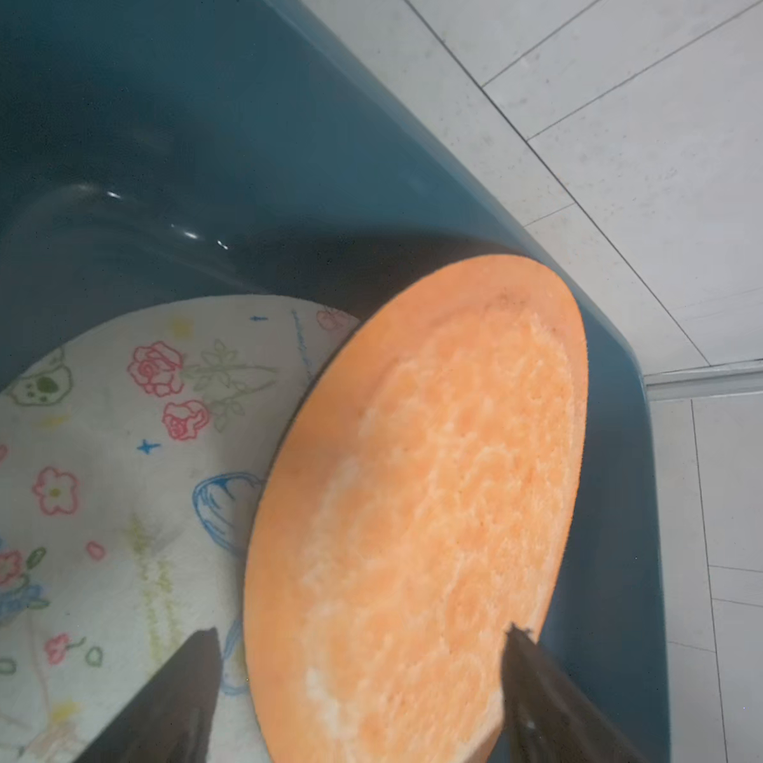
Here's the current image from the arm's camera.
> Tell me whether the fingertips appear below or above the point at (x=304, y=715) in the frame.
above
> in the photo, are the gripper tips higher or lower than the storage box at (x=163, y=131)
lower
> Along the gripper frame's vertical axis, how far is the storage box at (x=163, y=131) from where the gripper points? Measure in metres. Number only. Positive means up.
+0.095
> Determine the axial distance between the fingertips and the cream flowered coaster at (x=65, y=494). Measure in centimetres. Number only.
2.6
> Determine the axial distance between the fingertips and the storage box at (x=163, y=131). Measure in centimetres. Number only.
6.4
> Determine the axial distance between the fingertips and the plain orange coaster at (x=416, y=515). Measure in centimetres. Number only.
4.5
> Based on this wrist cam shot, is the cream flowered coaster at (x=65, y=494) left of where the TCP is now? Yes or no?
yes
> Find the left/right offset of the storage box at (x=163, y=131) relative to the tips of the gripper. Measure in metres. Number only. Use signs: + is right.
-0.052
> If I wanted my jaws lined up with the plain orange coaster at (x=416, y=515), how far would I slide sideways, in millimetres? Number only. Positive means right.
+17
